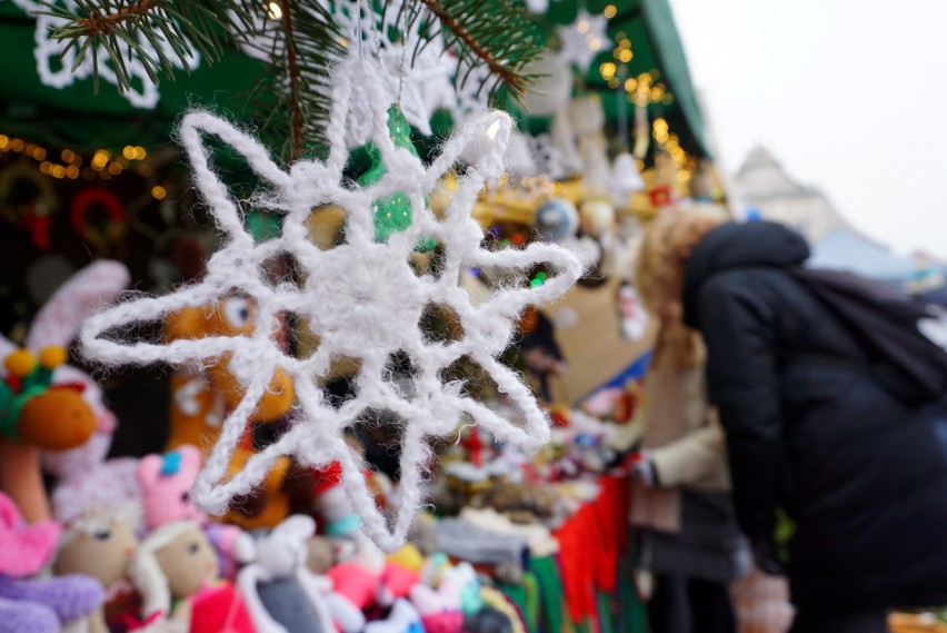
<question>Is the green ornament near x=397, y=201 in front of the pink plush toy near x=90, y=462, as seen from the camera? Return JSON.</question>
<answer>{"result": true}</answer>
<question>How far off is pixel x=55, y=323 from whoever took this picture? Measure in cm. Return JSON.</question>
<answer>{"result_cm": 92.7}</answer>
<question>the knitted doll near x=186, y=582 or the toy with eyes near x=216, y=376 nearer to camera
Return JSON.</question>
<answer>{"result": "knitted doll"}</answer>
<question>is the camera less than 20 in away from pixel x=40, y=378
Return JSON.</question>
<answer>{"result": false}</answer>
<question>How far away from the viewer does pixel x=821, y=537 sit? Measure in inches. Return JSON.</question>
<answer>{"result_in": 46.5}</answer>
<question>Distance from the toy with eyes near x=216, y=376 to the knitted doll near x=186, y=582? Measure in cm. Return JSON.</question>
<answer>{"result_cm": 22.7}</answer>
